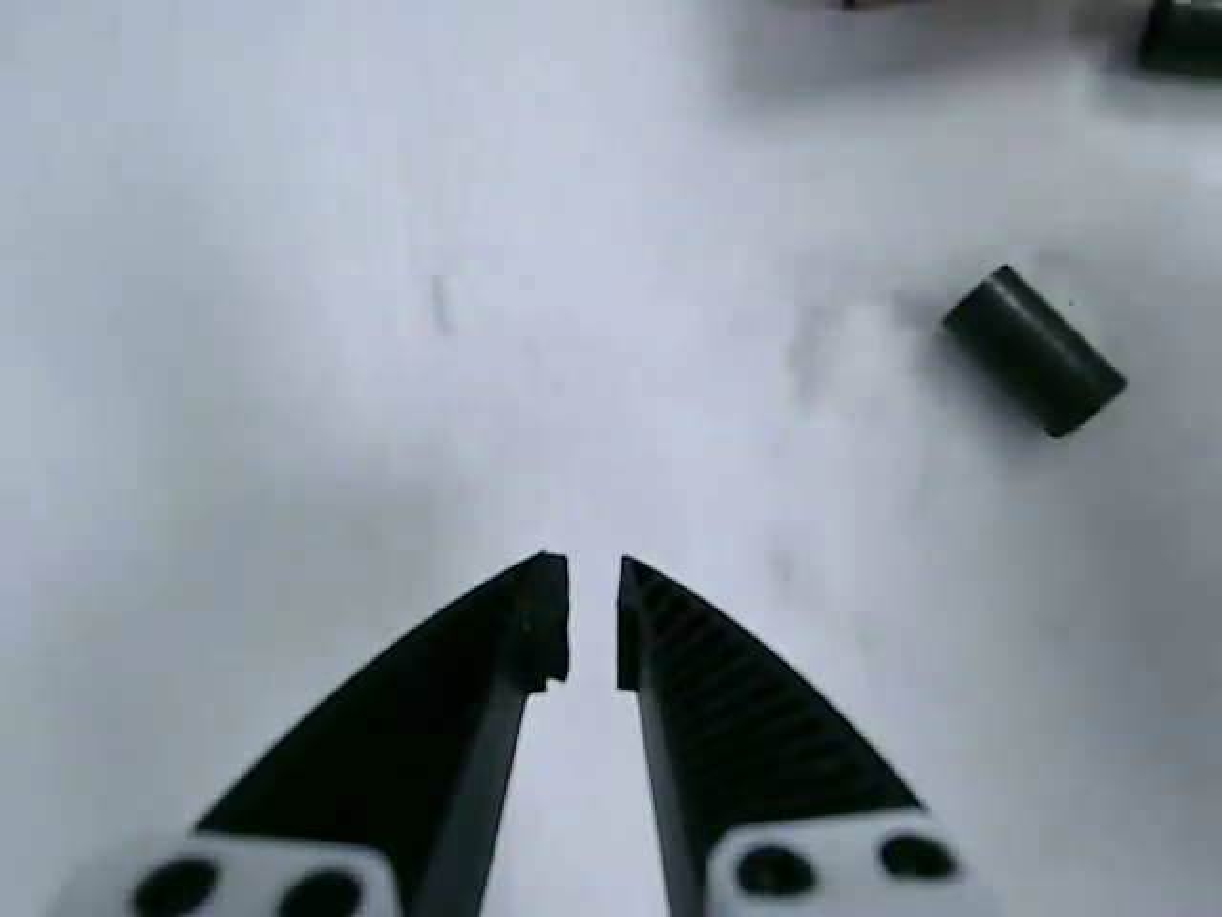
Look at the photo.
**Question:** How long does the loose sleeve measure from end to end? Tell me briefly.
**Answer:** About 3.4 centimeters.

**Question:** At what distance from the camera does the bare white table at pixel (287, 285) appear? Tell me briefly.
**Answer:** Its depth is about 22.8 centimeters.

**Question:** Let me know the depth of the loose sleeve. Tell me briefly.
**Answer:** It's roughly 17.3 centimeters from the lens.

